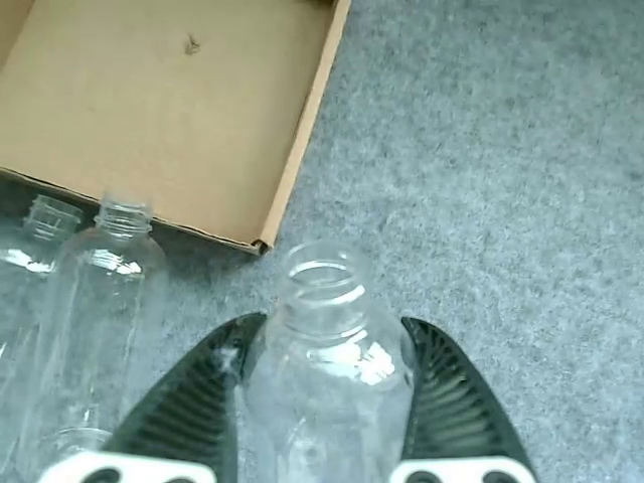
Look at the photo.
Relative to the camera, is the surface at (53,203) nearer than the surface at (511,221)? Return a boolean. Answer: True
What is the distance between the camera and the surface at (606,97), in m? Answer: 0.27m.
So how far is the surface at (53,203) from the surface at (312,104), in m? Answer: 0.12m.
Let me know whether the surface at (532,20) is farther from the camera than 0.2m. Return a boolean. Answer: True
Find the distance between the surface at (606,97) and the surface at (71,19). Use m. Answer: 0.30m.
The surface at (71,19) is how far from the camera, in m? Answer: 0.22m.
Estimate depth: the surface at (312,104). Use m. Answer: 0.20m.
